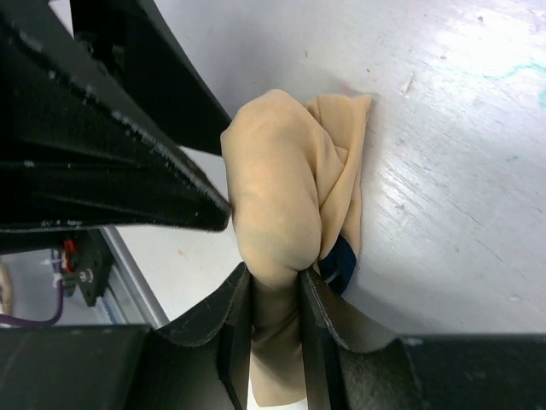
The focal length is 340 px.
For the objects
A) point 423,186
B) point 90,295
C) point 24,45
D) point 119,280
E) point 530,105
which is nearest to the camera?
point 24,45

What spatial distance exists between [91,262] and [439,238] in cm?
29.5

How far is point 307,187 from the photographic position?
0.119m

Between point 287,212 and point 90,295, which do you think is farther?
point 90,295

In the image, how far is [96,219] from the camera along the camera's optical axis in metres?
0.114

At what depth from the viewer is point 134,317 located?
27.5cm

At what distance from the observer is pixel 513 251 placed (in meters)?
0.101

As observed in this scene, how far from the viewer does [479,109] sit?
10.4 centimetres

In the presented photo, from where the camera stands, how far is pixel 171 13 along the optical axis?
0.693 feet

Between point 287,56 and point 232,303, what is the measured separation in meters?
0.113

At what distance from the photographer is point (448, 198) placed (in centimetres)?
11.2

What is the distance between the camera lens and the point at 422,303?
0.120m

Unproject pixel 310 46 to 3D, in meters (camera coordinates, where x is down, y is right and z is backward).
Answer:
(-0.070, 0.013, -0.144)

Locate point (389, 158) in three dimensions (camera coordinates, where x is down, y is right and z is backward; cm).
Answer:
(-1.9, 4.1, -12.4)

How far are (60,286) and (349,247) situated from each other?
37.8 centimetres

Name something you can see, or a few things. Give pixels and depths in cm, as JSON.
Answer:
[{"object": "underwear", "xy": [273, 188], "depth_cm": 11.5}]

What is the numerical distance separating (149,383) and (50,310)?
528 millimetres

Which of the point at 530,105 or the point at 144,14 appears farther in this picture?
the point at 144,14
